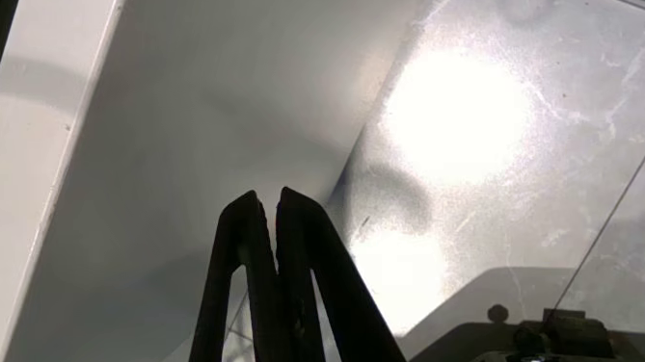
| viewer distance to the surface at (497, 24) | 88.8 centimetres |
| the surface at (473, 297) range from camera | 91.5 centimetres |
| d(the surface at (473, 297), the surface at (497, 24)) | 37.0 centimetres |
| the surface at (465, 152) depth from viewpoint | 90.2 centimetres |
